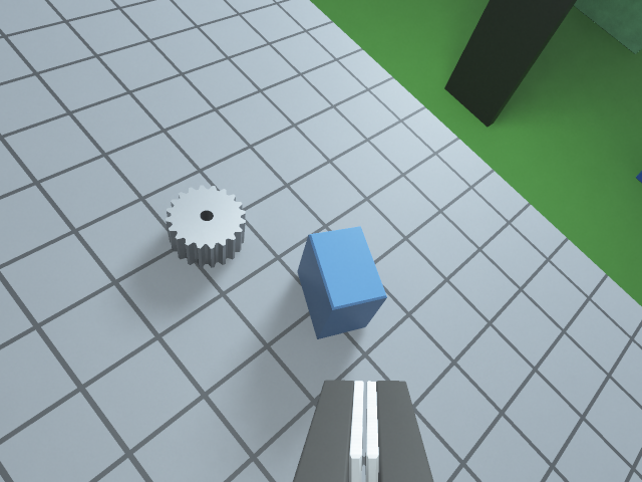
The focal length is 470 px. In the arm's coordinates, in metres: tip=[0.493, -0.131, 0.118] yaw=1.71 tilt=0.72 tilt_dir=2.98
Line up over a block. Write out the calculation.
Block: at (340, 281)
Going straight down, the gripper lands at: (299, 457)
Offset right in the image ≈ 0.007 m
Offset up in the image ≈ 0.073 m
Image right, in the arm's axes = (cos(yaw), sin(yaw)) = (cos(1.71), sin(1.71)) = (-0.139, 0.990)
Image up, in the arm's axes = (-sin(yaw), cos(yaw)) = (-0.990, -0.139)
Move = offset right * image right + offset up * image up = 0.007 * (-0.139, 0.990) + 0.073 * (-0.990, -0.139) = (-0.073, -0.003) m
Target = tip + move = (0.493, -0.131) + (-0.073, -0.003) = (0.420, -0.134) m
Distance to move = sqrt((-0.073)^2 + (-0.003)^2) = 0.073 m
Lined up to begin with (within 0.02 m)? 0.073 >= 0.02, so no
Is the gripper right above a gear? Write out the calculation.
Gear: at (206, 226)
Going straight down, the gripper lands at: (299, 457)
Offset right in the image ≈ -0.061 m
Offset up in the image ≈ 0.105 m
Image right, in the arm's axes = (cos(yaw), sin(yaw)) = (cos(1.71), sin(1.71)) = (-0.139, 0.990)
Image up, in the arm's axes = (-sin(yaw), cos(yaw)) = (-0.990, -0.139)
Move = offset right * image right + offset up * image up = -0.061 * (-0.139, 0.990) + 0.105 * (-0.990, -0.139) = (-0.095, -0.075) m
Target = tip + move = (0.493, -0.131) + (-0.095, -0.075) = (0.398, -0.206) m
Distance to move = sqrt((-0.095)^2 + (-0.075)^2) = 0.121 m
Lined up (within 0.02 m)? 0.121 >= 0.02, so no
